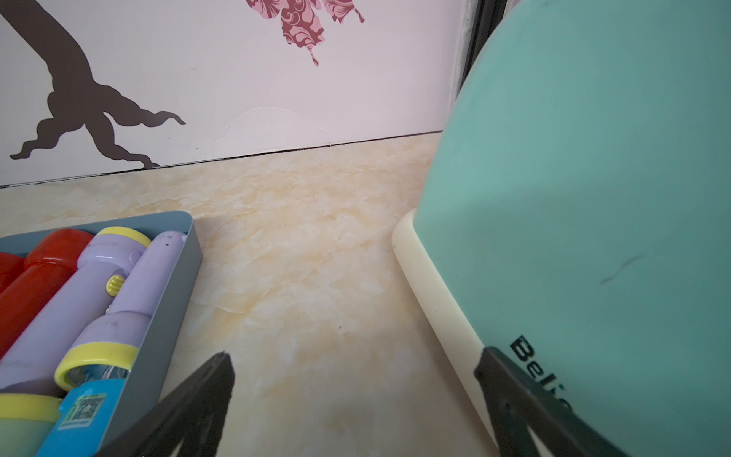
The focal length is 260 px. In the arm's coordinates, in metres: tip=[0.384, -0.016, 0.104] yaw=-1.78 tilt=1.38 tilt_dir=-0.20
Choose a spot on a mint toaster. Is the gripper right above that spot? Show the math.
Mint toaster: pixel (593, 197)
Where the gripper would land: (365, 446)
Error right in the image ~ 0.083 m
Error up in the image ~ 0.031 m
Image right, in the arm's axes = (cos(yaw), sin(yaw)) = (cos(-1.78), sin(-1.78)) = (-0.208, -0.978)
Image up, in the arm's axes = (-sin(yaw), cos(yaw)) = (0.978, -0.208)
Move = error right * image right + error up * image up = 0.083 * (-0.208, -0.978) + 0.031 * (0.978, -0.208) = (0.013, -0.088) m
Target = tip + move = (0.384, -0.016) + (0.013, -0.088) = (0.397, -0.104) m
Length of the move = sqrt(0.013**2 + (-0.088)**2) = 0.089 m
Lined up (within 0.02 m)? 0.089 >= 0.02, so no
